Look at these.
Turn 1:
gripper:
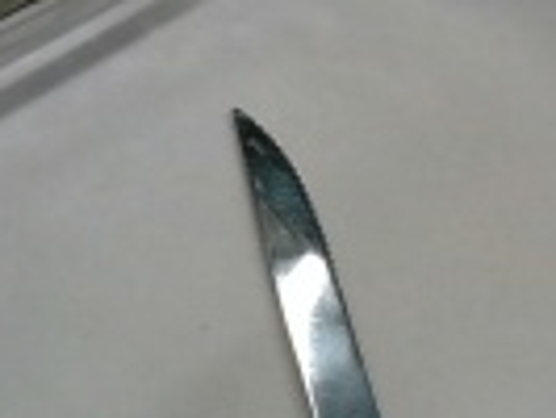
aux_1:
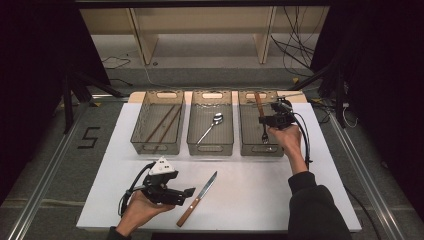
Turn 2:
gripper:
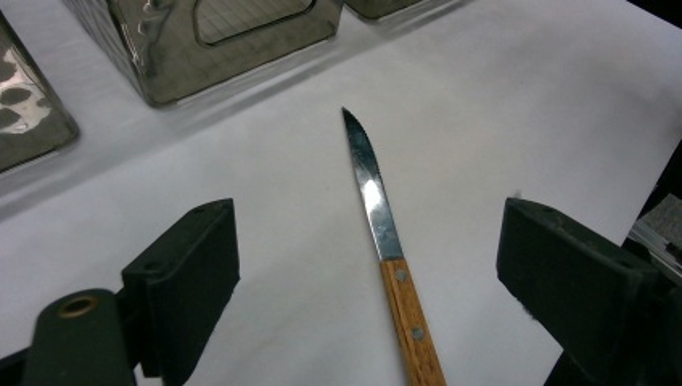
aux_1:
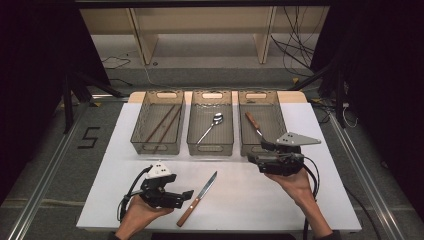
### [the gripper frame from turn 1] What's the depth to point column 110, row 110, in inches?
9.1

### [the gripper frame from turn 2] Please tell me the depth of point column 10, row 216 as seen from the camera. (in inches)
6.3

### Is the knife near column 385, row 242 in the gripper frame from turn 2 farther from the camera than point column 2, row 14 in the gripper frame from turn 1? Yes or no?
No

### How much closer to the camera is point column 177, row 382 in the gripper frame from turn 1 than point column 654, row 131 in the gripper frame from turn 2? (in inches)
3.7

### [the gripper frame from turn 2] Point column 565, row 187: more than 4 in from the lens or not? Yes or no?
Yes

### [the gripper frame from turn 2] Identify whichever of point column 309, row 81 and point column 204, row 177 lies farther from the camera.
point column 309, row 81

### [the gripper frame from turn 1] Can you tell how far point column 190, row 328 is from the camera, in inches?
7.8

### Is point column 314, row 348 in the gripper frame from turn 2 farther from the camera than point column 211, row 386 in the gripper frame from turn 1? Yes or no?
No

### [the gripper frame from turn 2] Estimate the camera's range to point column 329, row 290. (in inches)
6.7

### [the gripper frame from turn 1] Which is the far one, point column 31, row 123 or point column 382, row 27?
point column 382, row 27

